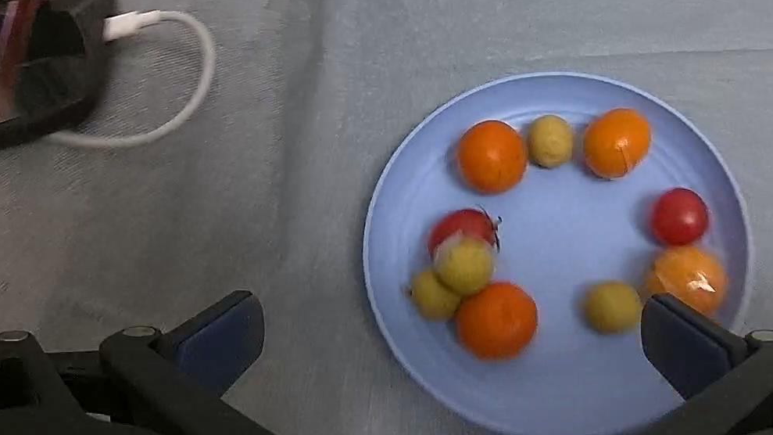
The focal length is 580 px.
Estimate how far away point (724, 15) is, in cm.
36.4
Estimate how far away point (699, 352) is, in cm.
10.7
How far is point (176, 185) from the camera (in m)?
0.218
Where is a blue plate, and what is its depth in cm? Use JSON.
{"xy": [574, 228], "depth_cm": 29.9}
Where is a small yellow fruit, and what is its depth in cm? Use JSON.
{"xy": [462, 260], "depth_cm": 25.8}
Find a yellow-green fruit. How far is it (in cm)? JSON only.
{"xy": [613, 306], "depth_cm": 26.3}
